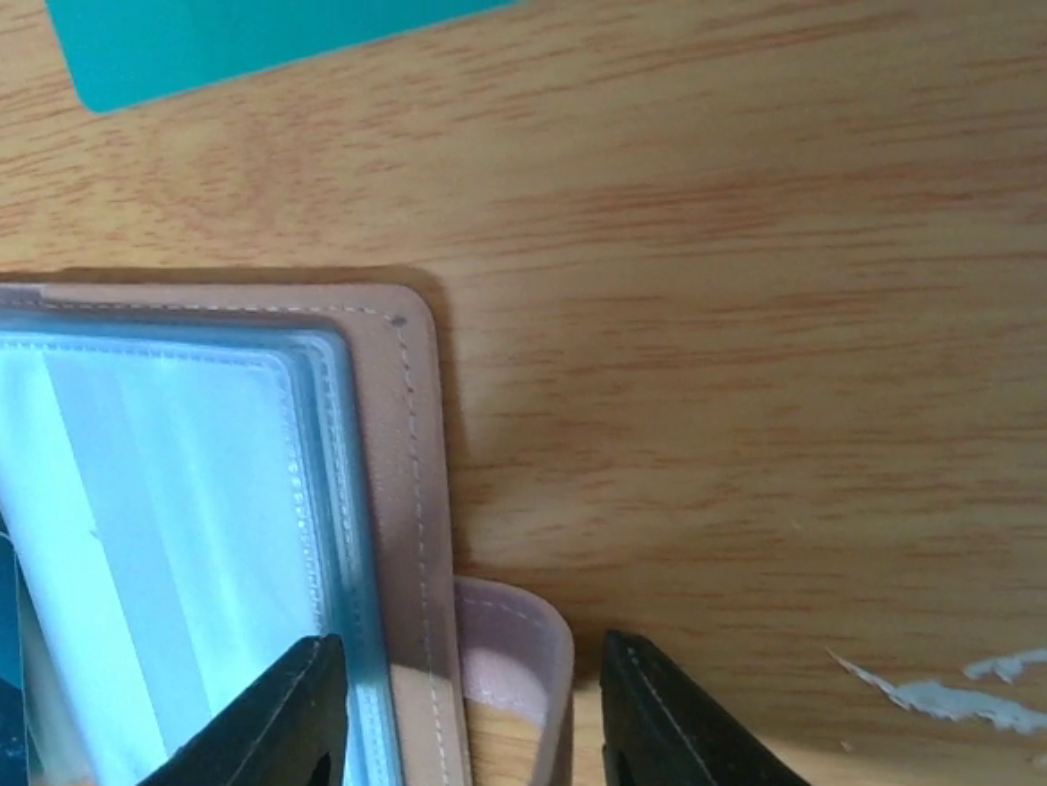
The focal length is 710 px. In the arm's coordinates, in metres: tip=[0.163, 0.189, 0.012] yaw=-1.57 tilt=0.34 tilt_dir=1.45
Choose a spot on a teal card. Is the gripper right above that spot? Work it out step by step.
Teal card: pixel (135, 52)
Where the gripper would land: (486, 647)
Gap right in the image: about -0.044 m
Gap up in the image: about 0.076 m
Image right, in the arm's axes = (cos(yaw), sin(yaw)) = (cos(-1.57), sin(-1.57)) = (0.001, -1.000)
Image up, in the arm's axes = (-sin(yaw), cos(yaw)) = (1.000, 0.001)
Move = gap right * image right + gap up * image up = -0.044 * (0.001, -1.000) + 0.076 * (1.000, 0.001) = (0.076, 0.044) m
Target = tip + move = (0.163, 0.189) + (0.076, 0.044) = (0.239, 0.233) m
Length of the move = sqrt(0.076^2 + 0.044^2) = 0.088 m
Lined up (within 0.02 m)? 0.088 >= 0.02, so no
